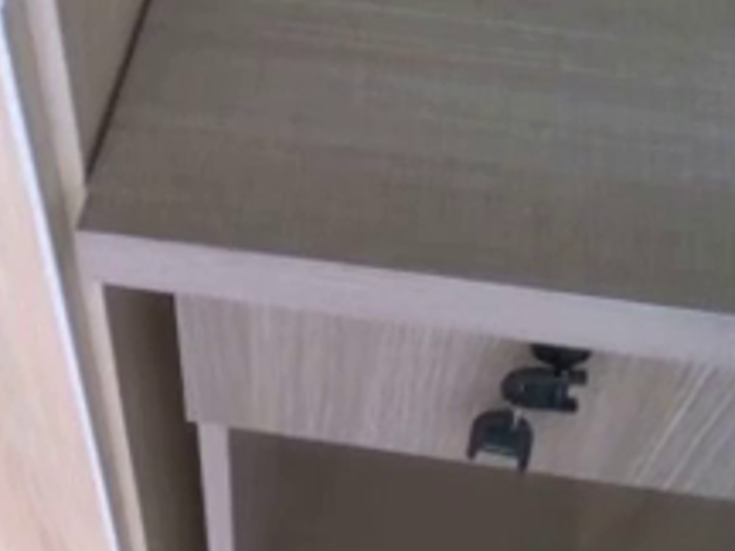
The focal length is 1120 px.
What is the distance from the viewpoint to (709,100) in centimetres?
44.2

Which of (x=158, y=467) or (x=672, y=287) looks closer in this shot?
(x=672, y=287)

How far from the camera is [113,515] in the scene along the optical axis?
573 millimetres

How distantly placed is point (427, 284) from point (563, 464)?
0.157m

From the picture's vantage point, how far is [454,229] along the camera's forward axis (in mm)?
390

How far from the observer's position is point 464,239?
0.388m

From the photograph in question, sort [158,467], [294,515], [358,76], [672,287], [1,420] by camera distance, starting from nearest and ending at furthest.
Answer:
[672,287], [358,76], [1,420], [158,467], [294,515]

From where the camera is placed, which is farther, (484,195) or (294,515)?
(294,515)

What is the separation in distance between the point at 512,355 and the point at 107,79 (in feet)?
0.597

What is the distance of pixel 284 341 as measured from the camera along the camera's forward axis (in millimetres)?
439

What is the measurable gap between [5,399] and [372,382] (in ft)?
0.540

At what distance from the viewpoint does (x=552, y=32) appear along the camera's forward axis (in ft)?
1.503

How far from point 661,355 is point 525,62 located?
0.414ft

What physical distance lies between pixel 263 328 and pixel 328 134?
0.079 m

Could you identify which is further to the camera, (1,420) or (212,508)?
(212,508)

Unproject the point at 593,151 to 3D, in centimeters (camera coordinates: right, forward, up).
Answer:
(8.0, 42.0, 4.3)

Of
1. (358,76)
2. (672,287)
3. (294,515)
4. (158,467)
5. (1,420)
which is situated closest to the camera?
(672,287)

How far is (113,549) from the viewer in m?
0.600

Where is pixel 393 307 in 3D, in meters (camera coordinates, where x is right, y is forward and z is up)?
(0.008, 0.388, -0.012)

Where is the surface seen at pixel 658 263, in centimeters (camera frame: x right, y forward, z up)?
(9.6, 38.9, 0.3)

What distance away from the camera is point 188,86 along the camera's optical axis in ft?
1.381

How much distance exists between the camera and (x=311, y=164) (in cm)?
40.2

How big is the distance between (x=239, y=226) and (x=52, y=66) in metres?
0.081
